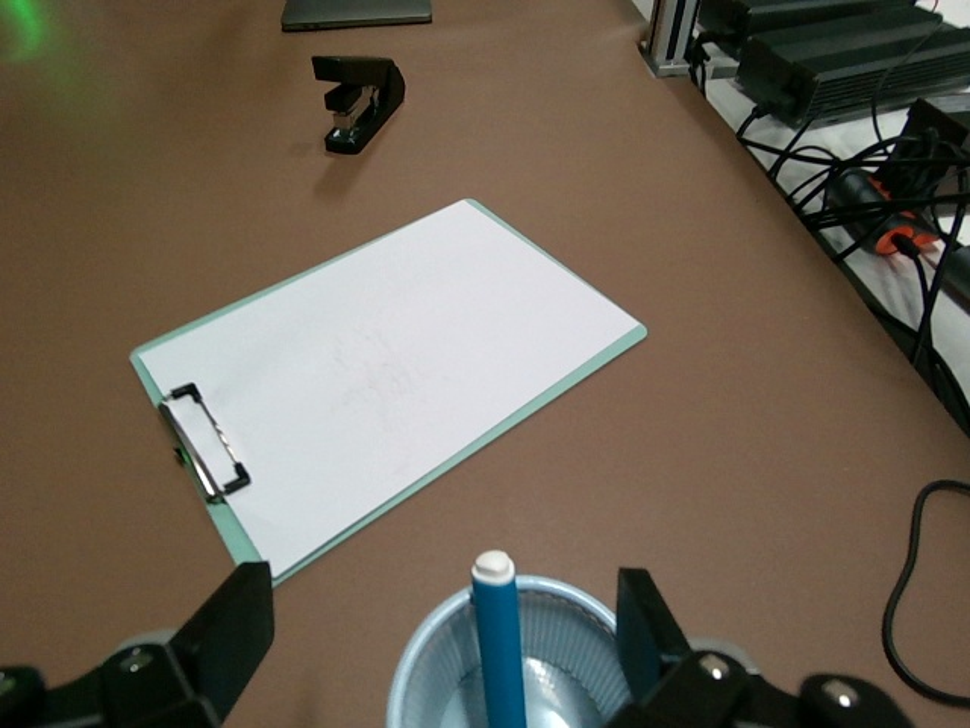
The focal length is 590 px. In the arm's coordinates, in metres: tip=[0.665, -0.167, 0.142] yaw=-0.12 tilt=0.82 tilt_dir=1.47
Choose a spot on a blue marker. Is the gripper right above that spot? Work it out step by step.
Blue marker: pixel (496, 645)
Where the gripper would land: (464, 657)
Gap right in the picture ≈ 0.012 m
Gap up in the picture ≈ -0.004 m
Picture right, in the arm's axes = (cos(yaw), sin(yaw)) = (cos(-0.12), sin(-0.12)) = (0.993, -0.120)
Picture up, in the arm's axes = (-sin(yaw), cos(yaw)) = (0.120, 0.993)
Move = gap right · picture right + gap up · picture up = 0.012 · (0.993, -0.120) + (-0.004) · (0.120, 0.993) = (0.011, -0.005) m
New position = tip + move = (0.665, -0.167) + (0.011, -0.005) = (0.676, -0.172) m
Distance to move = √(0.011² + (-0.005)²) = 0.012 m
Lined up (within 0.02 m)? 0.012 < 0.02, so yes
